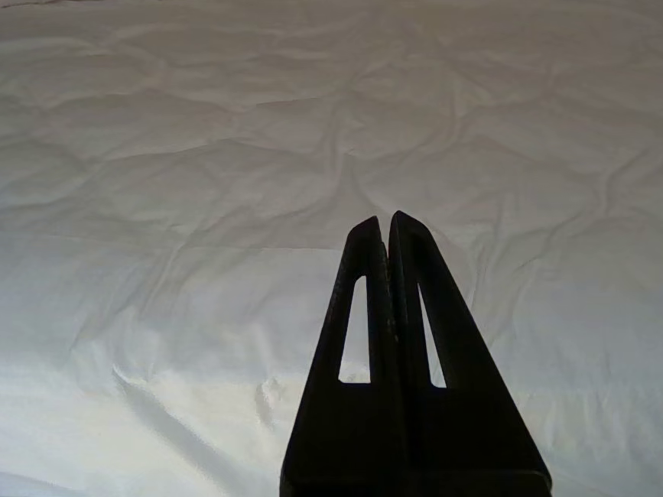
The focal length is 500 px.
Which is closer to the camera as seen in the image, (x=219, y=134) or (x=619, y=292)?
(x=619, y=292)

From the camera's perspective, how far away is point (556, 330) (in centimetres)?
41.6

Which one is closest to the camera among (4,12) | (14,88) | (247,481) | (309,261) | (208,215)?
(247,481)

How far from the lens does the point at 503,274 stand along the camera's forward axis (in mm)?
455

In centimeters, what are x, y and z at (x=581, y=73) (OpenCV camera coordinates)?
(38.2, -26.7, 74.7)

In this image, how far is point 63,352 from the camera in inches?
17.11

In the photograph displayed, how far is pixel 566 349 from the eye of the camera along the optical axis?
40.8cm

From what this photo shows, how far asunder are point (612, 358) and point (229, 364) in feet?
1.048

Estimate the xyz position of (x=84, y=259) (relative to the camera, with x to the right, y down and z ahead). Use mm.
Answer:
(-242, 11, 489)

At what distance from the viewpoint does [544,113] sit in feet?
2.171

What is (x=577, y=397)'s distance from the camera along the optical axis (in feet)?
1.295

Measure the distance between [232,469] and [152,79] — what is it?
609 millimetres

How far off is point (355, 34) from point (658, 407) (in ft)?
2.443

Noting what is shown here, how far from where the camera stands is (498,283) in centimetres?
44.9

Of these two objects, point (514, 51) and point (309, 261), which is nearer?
point (309, 261)

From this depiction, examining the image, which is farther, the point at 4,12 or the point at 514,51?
the point at 4,12

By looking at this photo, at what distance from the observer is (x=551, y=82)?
0.727 metres

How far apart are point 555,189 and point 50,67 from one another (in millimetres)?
788

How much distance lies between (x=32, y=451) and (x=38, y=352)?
89 mm

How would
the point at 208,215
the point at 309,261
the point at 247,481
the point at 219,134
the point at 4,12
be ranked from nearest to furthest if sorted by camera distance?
the point at 247,481
the point at 309,261
the point at 208,215
the point at 219,134
the point at 4,12

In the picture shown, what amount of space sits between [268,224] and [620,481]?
392 millimetres

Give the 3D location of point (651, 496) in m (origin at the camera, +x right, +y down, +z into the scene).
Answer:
(0.271, 0.210, 0.406)

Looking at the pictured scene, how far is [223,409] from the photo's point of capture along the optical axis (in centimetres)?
41.2
